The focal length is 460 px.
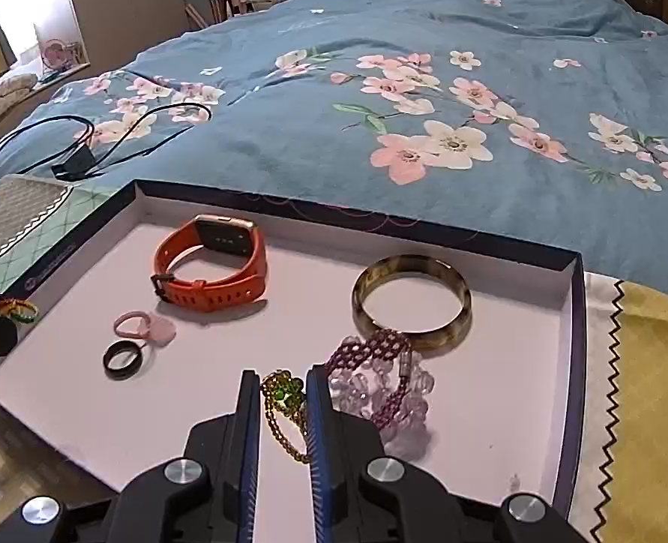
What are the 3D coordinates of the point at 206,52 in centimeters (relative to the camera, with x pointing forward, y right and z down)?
(108.2, -32.2, -58.0)

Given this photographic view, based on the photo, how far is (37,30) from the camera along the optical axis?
200.7 cm

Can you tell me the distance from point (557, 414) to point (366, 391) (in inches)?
3.40

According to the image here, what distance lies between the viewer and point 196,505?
2.84 inches

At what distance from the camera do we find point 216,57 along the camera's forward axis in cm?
104.6

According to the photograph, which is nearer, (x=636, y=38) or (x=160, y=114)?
(x=160, y=114)

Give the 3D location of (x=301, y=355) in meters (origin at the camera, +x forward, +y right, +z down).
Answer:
(0.220, -0.016, 0.040)

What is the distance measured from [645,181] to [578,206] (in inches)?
6.68

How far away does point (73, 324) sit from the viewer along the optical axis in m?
0.244

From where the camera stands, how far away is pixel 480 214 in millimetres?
419

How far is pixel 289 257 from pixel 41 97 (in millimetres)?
2301

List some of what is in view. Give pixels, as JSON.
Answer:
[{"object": "green beaded chain", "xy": [286, 412]}]

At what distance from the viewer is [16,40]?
188.8cm

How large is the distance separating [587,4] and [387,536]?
1.749m

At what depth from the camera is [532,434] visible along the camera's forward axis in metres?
0.177

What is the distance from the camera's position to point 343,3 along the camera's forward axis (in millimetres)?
1373

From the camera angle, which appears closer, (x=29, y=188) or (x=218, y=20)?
(x=29, y=188)

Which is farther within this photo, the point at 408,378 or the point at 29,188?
the point at 29,188
